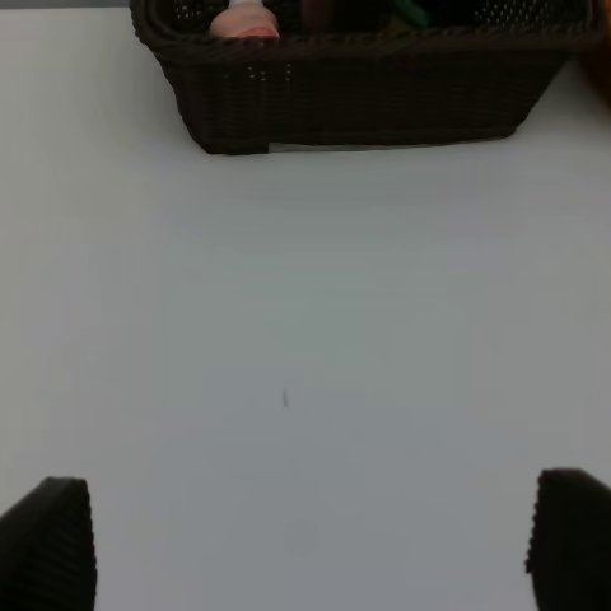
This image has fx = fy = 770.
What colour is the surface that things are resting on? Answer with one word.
White
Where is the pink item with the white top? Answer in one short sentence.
It is inside the dark woven basket.
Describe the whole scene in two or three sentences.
A dark woven basket sits at the top of the view on a plain white surface, with a pink item and a few other things inside it. Part of something orange shows at the top right edge, and the middle of the surface is empty apart from a small dark mark. Two black, ridged gripper fingers reach in at the bottom left and bottom right.
What's the hand-relative offset to the dark basket at pixel (348, 94), in centimetres?
3.7 centimetres right, 0.6 centimetres up and 42.4 centimetres forward
